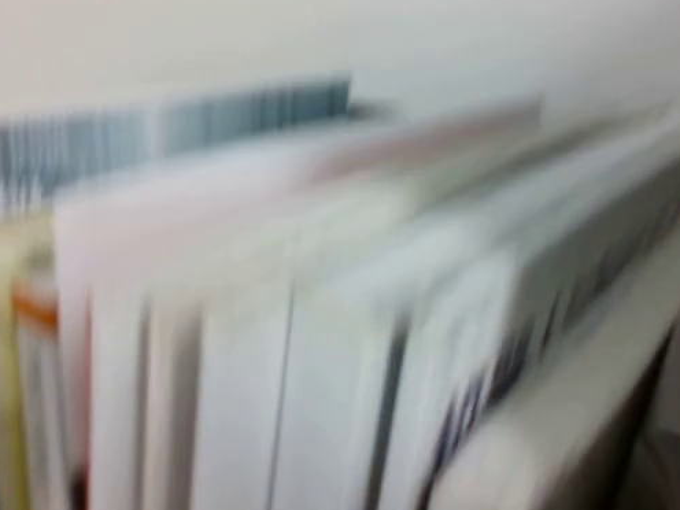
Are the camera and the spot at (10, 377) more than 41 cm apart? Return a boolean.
False
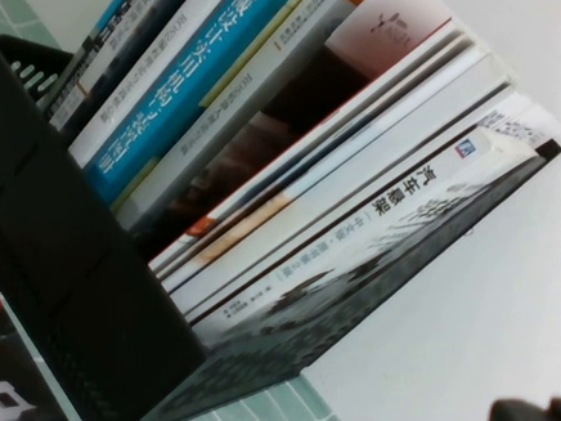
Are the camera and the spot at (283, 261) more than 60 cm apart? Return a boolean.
False
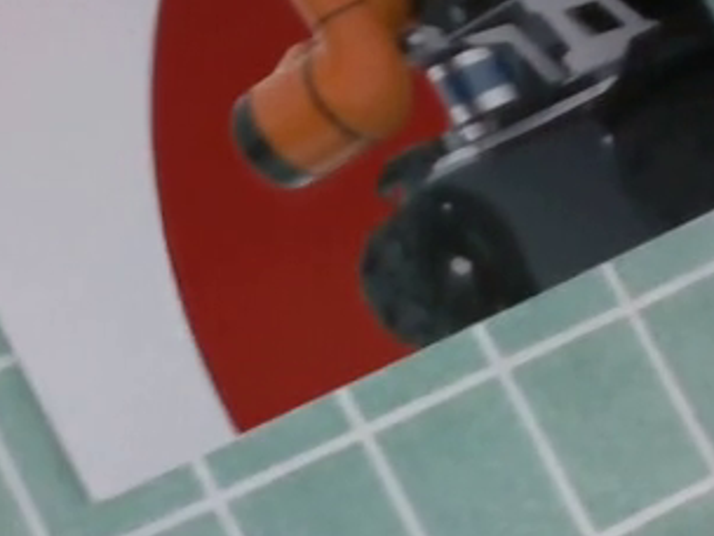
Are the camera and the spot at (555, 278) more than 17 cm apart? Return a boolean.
True
